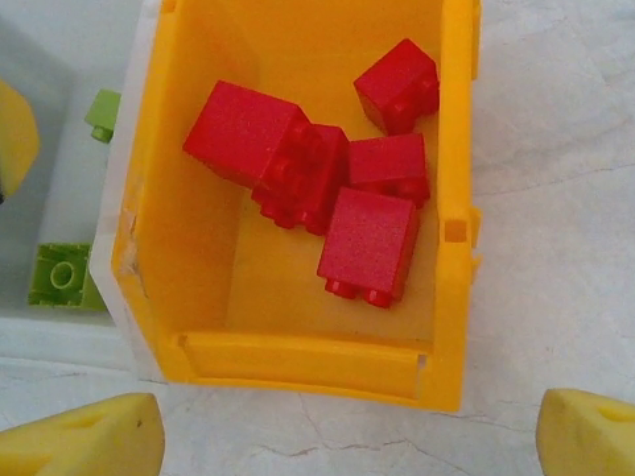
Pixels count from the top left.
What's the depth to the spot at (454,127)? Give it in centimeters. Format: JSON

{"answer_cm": 16.2}

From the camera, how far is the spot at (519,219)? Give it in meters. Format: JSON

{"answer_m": 0.225}

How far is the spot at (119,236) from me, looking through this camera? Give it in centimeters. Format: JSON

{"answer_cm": 18.3}

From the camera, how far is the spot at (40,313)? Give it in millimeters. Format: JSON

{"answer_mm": 249}

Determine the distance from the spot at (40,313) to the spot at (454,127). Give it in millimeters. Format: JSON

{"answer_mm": 206}

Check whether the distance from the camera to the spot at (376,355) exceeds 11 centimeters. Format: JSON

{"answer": true}

